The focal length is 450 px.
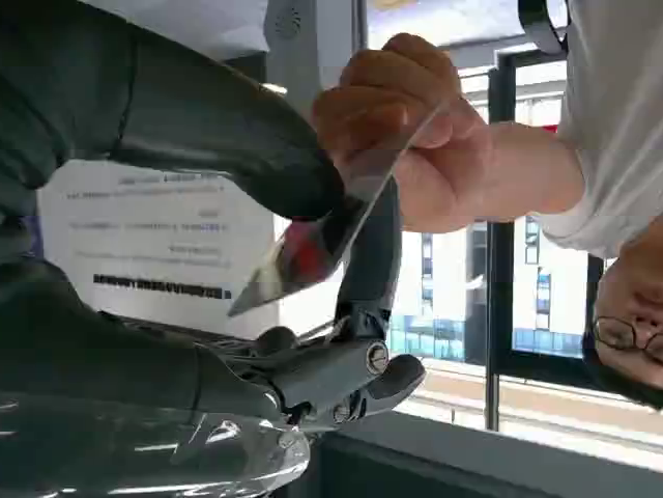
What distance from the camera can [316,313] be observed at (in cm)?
368.5

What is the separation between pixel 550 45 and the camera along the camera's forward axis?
99.5 centimetres

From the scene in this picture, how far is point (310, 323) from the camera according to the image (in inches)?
142.55

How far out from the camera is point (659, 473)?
2.686 metres

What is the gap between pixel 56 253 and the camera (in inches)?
173.17

